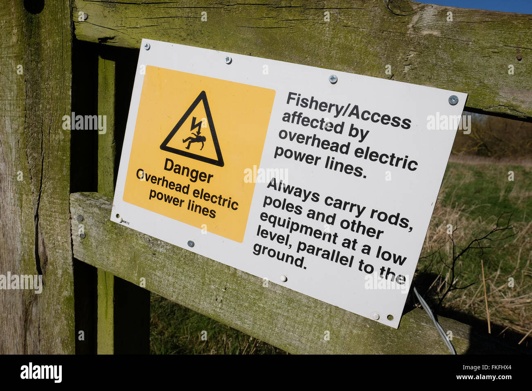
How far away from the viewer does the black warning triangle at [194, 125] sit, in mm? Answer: 435 millimeters
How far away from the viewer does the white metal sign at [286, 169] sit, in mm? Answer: 396 millimeters
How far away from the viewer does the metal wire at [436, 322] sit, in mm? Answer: 361 millimeters
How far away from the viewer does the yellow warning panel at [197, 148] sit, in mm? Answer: 440 millimeters
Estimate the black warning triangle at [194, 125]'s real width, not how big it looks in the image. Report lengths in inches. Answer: 2.6 inches
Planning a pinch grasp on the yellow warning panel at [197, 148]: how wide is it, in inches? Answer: 5.0 inches
